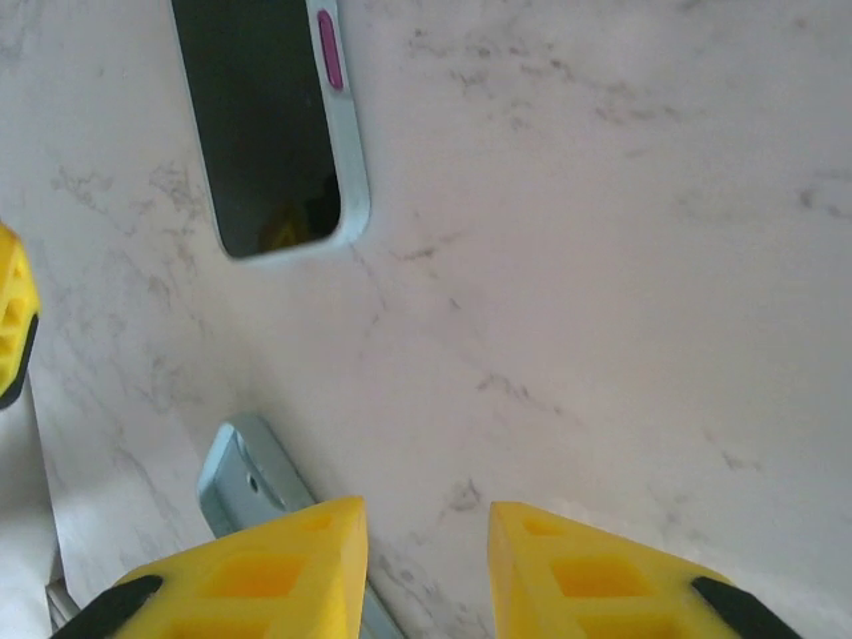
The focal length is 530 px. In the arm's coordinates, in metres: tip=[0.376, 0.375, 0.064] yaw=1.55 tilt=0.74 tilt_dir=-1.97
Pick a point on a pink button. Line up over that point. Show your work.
Pink button: at (326, 25)
Going straight down, the gripper lands at: (555, 444)
Error right in the image ≈ -0.066 m
Error up in the image ≈ 0.107 m
Image right, in the arm's axes = (cos(yaw), sin(yaw)) = (cos(1.55), sin(1.55)) = (0.021, 1.000)
Image up, in the arm's axes = (-sin(yaw), cos(yaw)) = (-1.000, 0.021)
Move = error right · image right + error up · image up = -0.066 · (0.021, 1.000) + 0.107 · (-1.000, 0.021) = (-0.108, -0.064) m
Target = tip + move = (0.376, 0.375) + (-0.108, -0.064) = (0.268, 0.311) m
Distance to move = √((-0.108)² + (-0.064)²) = 0.126 m
Lined up before the move (within 0.02 m)? 0.126 ≥ 0.02, so no
